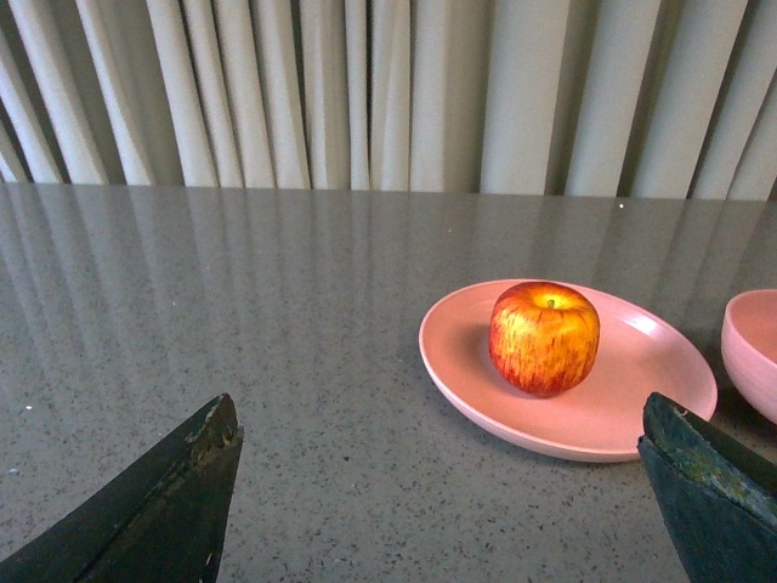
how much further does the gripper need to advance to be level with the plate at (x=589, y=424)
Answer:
~14.7 cm
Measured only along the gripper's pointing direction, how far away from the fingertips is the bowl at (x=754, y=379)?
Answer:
~14.6 cm
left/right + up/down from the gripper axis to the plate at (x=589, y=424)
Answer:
right: 11.9 cm / down: 15.3 cm
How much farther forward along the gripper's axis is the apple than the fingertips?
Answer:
~16.3 cm
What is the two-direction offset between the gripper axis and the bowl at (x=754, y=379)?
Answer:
right: 20.9 cm / down: 11.5 cm
